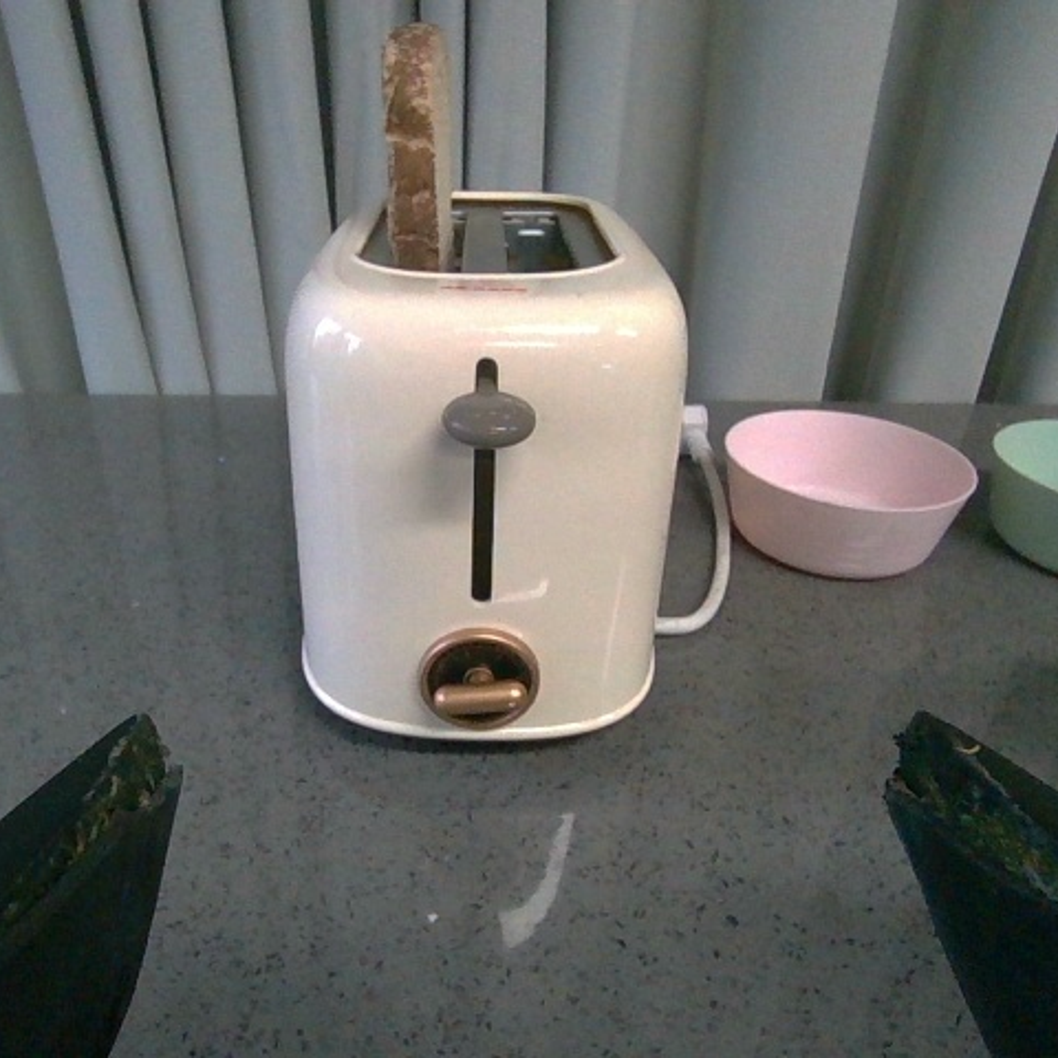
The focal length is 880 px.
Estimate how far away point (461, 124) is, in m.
0.537
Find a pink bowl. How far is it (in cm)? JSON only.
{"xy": [814, 472], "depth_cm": 48.7}
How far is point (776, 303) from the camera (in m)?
0.593
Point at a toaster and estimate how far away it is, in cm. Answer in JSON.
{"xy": [486, 408], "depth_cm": 22.4}
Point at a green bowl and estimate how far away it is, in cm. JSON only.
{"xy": [1048, 523], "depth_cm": 40.7}
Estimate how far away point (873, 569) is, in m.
0.407
